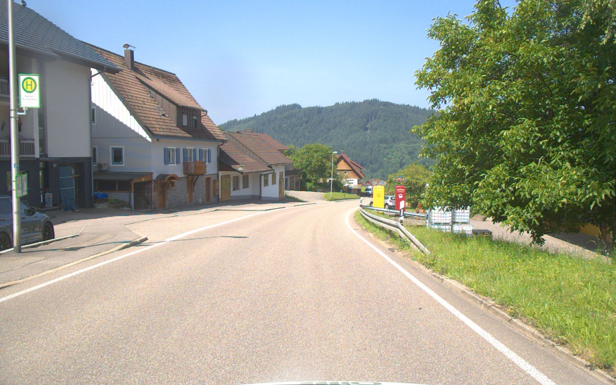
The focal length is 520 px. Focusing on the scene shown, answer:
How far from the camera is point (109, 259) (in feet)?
36.0

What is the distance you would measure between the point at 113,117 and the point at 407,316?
3739 centimetres

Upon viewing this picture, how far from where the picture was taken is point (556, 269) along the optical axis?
769 centimetres

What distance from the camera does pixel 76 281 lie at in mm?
8421

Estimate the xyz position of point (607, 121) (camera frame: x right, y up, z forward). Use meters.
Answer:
(6.40, 1.41, 11.27)

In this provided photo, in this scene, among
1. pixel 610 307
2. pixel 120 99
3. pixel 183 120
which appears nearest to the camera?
pixel 610 307

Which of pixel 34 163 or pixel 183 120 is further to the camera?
pixel 183 120

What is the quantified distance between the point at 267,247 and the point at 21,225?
5889mm

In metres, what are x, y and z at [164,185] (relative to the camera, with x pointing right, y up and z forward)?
(-11.95, 0.33, 41.52)

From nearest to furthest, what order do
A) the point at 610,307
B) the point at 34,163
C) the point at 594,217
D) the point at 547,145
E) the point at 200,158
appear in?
1. the point at 610,307
2. the point at 547,145
3. the point at 594,217
4. the point at 34,163
5. the point at 200,158

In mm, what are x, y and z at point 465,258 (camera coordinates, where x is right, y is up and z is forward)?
(3065, -1330, 10416)

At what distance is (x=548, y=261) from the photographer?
26.5 ft

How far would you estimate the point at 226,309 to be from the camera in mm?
6805

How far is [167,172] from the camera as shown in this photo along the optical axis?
41.7m

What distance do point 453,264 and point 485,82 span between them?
18.7 ft

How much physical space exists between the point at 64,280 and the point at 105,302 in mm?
2122

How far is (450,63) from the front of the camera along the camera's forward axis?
50.0ft

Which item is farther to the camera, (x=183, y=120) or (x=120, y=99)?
(x=183, y=120)

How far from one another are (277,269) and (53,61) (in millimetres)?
25360

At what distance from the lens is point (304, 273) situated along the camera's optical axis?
31.9 feet

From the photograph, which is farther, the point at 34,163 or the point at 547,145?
the point at 34,163

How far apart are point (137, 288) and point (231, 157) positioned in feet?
160

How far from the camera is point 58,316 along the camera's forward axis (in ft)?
20.2
